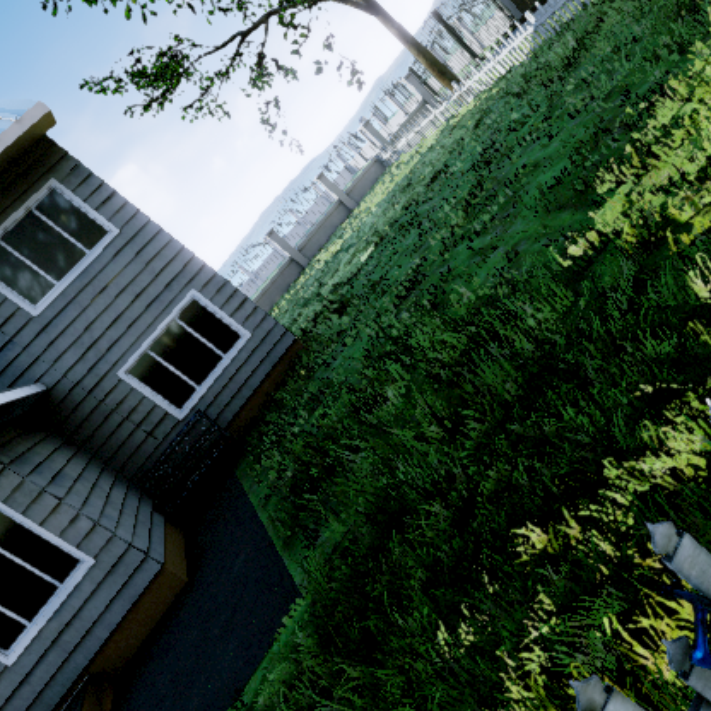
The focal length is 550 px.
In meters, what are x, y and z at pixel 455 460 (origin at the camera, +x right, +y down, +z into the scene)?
(0.75, 0.75, 4.11)

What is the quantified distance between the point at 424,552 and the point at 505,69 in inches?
606

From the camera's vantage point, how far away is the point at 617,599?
2.49 metres

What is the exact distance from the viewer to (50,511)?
23.4 feet

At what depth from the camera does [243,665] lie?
5.00 meters

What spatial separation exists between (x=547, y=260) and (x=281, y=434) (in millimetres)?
4988

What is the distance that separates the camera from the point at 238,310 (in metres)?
10.7

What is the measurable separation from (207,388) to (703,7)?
374 inches

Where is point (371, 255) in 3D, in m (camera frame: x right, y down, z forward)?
(0.43, -2.45, 12.89)

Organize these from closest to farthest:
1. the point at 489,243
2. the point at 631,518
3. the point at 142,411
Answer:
the point at 631,518
the point at 489,243
the point at 142,411

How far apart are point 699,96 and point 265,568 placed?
6374mm

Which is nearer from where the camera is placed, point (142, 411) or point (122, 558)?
point (122, 558)

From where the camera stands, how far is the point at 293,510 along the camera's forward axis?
6.18 m

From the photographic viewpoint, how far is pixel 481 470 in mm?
3708

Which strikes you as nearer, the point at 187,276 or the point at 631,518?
the point at 631,518

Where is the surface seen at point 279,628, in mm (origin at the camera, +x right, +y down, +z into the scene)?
(-610, 2241, 4910)

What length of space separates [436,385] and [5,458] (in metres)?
5.45

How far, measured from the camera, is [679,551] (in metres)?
1.40

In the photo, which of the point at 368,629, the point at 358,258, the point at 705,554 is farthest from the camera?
the point at 358,258

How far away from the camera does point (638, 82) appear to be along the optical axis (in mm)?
6262

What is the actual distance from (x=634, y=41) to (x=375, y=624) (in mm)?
8478

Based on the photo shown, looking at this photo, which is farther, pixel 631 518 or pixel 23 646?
pixel 23 646

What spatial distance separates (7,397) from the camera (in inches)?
296
